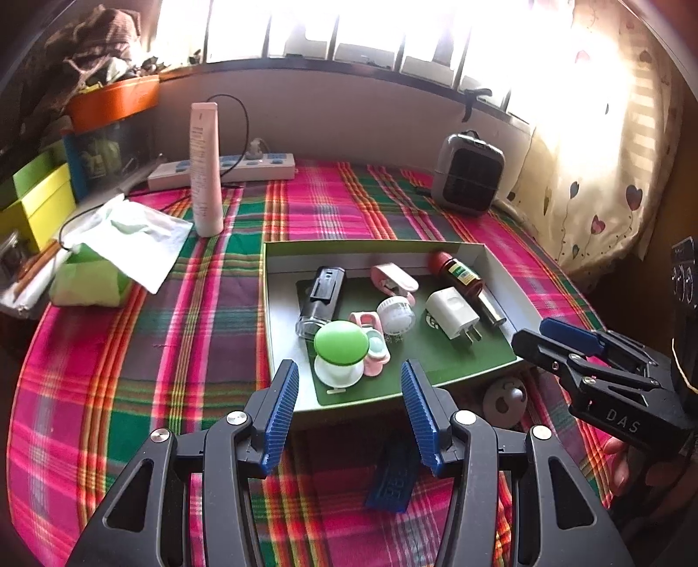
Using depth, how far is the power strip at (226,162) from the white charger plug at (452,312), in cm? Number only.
39.8

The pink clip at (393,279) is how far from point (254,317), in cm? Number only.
11.8

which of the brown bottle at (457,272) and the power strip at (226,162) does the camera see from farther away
power strip

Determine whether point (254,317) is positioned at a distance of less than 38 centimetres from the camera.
yep

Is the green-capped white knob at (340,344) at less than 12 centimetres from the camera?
nope

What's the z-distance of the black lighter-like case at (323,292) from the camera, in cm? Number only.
20.2

